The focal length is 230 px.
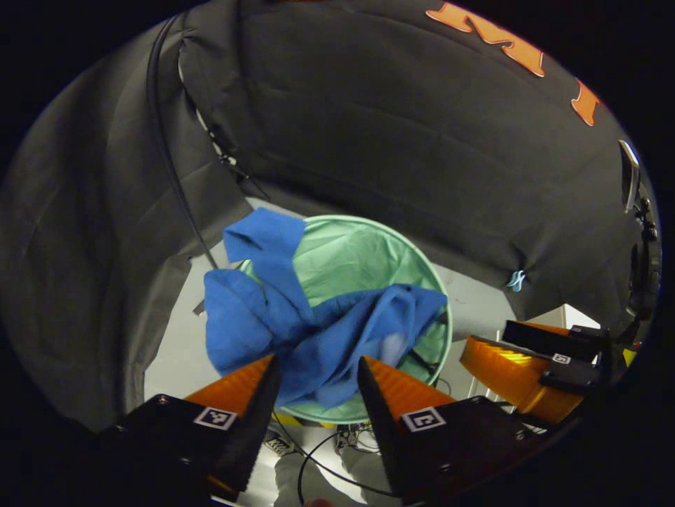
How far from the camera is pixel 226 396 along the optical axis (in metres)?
0.083

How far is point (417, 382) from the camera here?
0.340 ft

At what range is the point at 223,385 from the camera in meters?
0.093

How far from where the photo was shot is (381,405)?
3.33 inches

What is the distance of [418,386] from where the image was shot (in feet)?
0.324

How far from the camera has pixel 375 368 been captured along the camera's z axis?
125 mm

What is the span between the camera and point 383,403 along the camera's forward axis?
0.086m

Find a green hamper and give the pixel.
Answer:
(413,262)

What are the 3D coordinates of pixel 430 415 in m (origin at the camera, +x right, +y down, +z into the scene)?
(0.041, 0.077, 0.065)

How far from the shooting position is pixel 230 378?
4.04 inches
